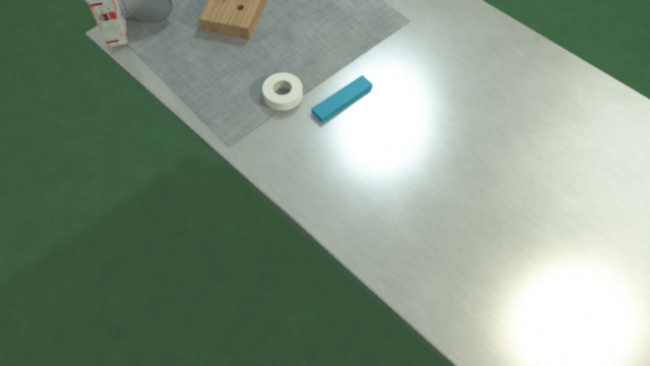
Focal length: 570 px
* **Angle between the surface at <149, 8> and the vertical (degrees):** 0
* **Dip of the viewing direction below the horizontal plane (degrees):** 59
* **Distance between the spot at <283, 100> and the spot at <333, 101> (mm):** 83
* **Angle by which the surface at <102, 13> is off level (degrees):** 90
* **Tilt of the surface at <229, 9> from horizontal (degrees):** 1
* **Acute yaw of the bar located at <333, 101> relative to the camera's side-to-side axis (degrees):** 40
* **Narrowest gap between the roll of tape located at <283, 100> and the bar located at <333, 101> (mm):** 28
